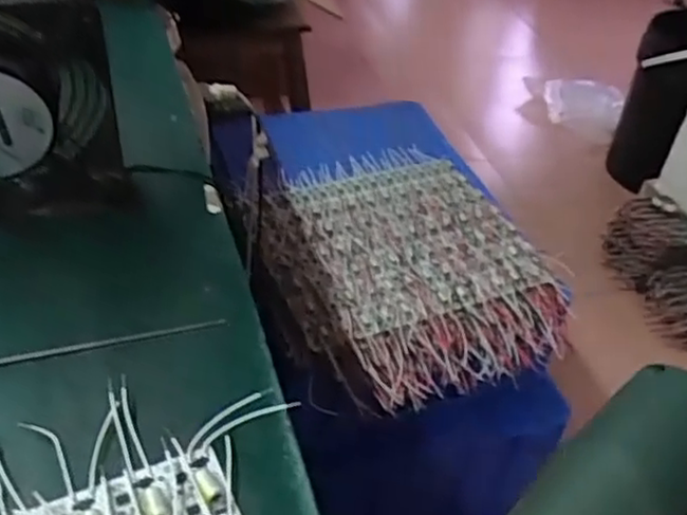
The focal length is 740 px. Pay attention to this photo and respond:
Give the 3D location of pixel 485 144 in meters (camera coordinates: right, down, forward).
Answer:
(0.457, -0.363, 2.372)

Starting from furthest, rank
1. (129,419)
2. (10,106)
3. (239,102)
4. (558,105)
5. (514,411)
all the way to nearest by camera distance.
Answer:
(558,105) > (514,411) > (239,102) > (10,106) > (129,419)

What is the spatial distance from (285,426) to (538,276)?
56.3 cm

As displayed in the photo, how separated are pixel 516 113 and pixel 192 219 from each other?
7.233 ft

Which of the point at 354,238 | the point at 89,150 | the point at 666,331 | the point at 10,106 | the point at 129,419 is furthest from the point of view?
the point at 666,331

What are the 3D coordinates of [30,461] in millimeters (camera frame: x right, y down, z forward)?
(-121, 79, 291)

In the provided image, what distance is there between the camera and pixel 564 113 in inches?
91.35

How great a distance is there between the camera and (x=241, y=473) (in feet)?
0.978

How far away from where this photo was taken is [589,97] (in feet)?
7.587

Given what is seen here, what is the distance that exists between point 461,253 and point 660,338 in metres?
0.894

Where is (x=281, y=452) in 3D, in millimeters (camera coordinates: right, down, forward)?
(-25, 79, 304)

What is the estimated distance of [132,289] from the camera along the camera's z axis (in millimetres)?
384

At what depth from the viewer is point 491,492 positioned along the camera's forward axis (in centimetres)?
94.8

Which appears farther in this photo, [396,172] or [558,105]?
[558,105]

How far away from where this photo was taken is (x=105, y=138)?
0.392 metres

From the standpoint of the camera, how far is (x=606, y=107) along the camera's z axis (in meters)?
2.331

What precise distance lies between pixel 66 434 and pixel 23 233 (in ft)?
0.450

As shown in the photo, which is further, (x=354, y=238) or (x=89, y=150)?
(x=354, y=238)

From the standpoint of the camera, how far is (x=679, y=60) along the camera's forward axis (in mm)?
1658

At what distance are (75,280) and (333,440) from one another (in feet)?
1.767

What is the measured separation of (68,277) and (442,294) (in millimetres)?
472

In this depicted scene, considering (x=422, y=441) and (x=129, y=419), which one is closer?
(x=129, y=419)

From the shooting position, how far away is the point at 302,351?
725mm
